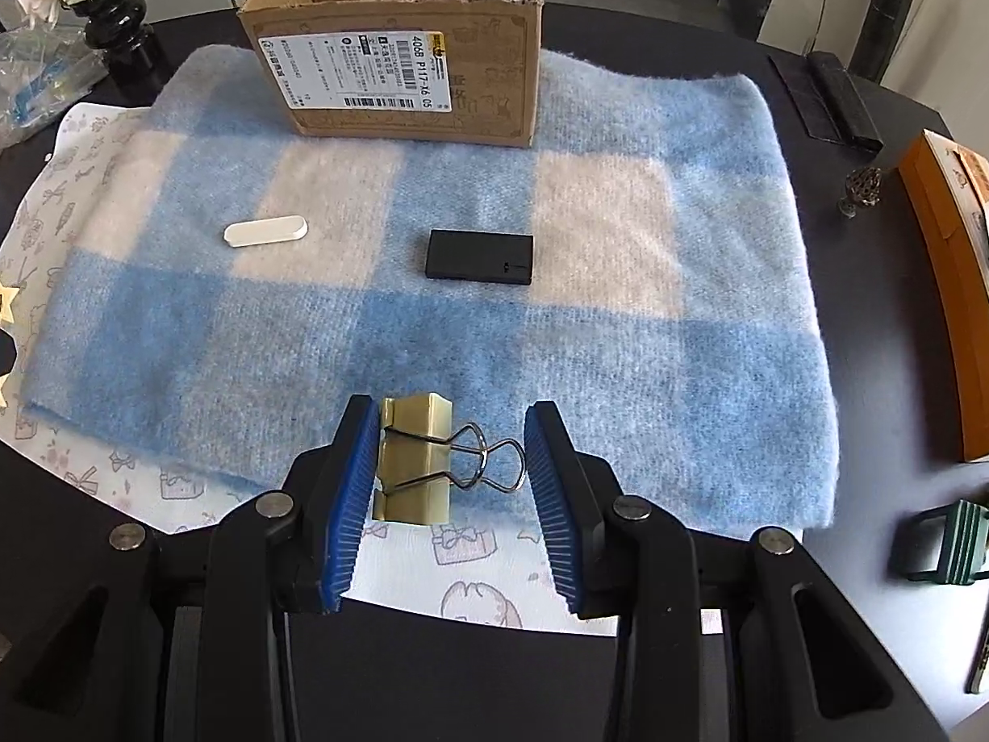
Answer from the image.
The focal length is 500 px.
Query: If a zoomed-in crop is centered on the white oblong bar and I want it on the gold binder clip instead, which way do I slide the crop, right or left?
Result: right
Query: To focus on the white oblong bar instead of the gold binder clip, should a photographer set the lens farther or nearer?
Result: farther
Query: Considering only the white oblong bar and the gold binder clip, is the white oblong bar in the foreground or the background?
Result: the background
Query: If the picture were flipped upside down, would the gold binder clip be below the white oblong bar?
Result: no
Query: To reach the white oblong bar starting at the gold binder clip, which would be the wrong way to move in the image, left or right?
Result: right
